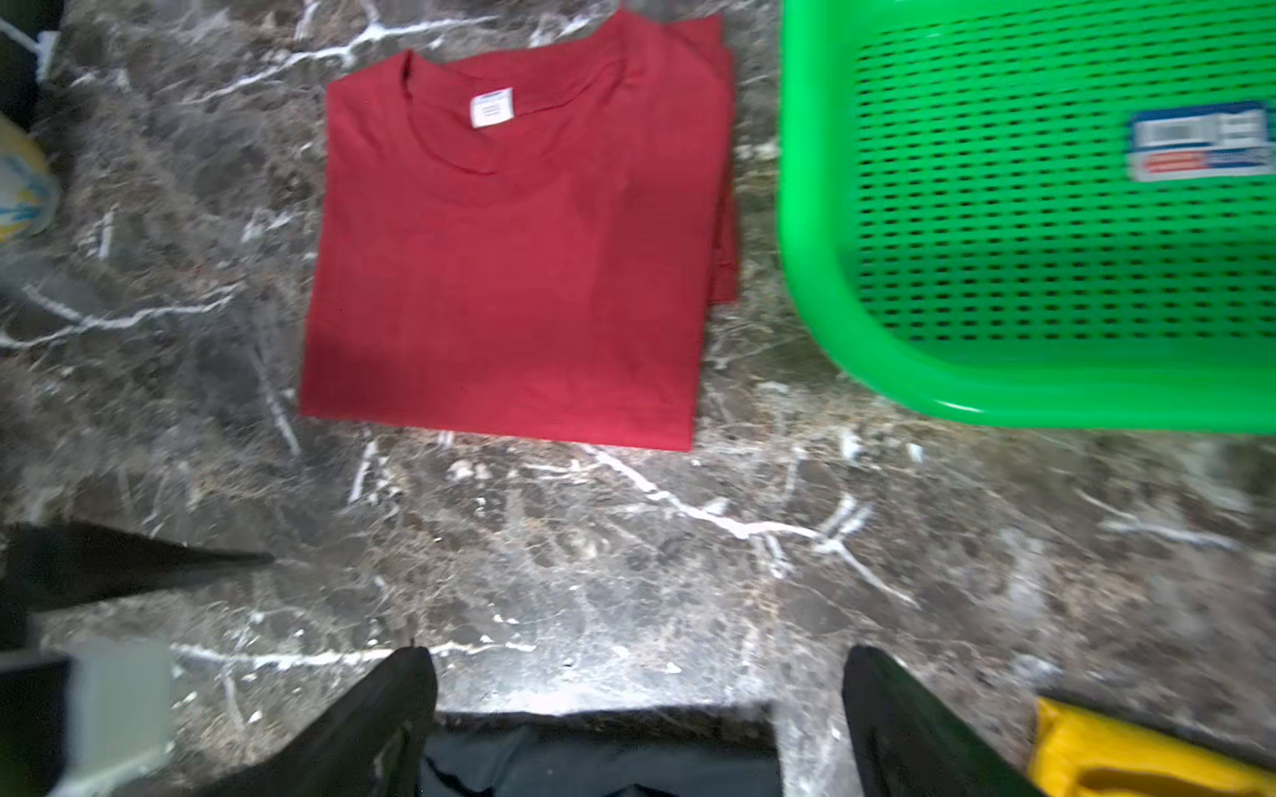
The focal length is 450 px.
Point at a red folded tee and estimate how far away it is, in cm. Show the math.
Position in the image: (510, 277)
Edge pixels: (510, 435), (544, 47)
Apparent span = sqrt((544 - 510)^2 + (435 - 47)^2) = 389 px
Real span: about 23.8 cm
Distance from the camera = focal length * real span / apparent span = 450 * 23.8 / 389 = 27.5 cm
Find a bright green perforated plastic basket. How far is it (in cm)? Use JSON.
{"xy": [898, 373], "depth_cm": 14.4}
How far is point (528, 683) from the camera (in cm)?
25.4
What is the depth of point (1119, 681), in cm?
19.7
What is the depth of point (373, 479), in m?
0.295
